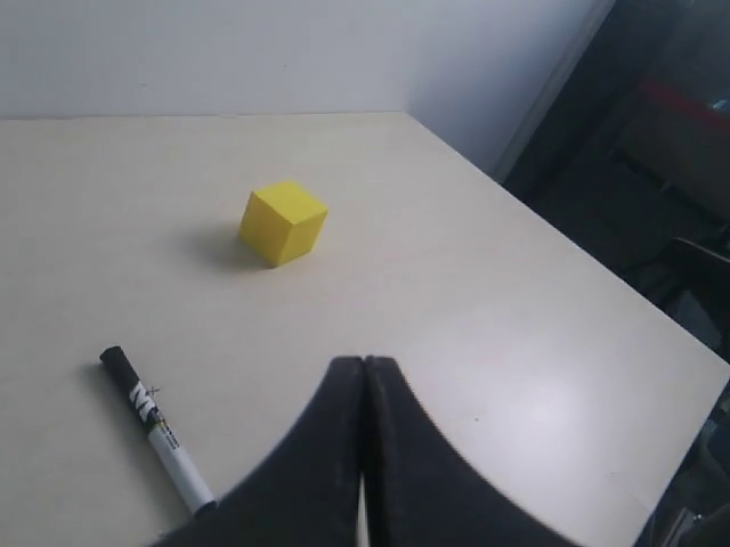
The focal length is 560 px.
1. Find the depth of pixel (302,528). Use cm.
6.1
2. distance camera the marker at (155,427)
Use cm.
38.2
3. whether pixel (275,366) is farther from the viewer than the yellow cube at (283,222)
No.
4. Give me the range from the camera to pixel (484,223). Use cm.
81.6
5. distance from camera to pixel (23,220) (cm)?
49.6
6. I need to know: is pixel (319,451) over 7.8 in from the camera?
No.
